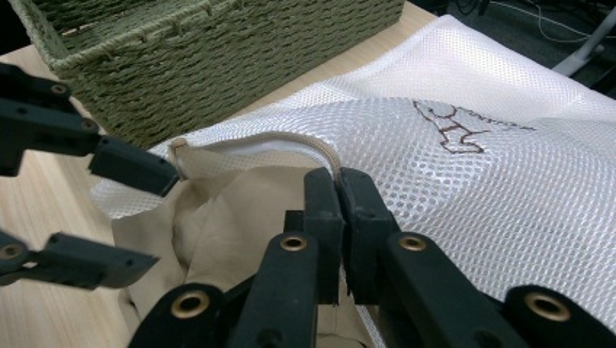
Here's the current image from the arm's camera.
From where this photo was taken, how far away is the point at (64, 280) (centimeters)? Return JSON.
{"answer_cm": 12.0}
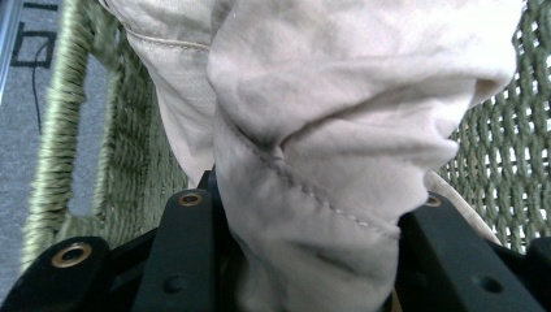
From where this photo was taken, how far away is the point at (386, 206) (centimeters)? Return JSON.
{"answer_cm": 6.4}
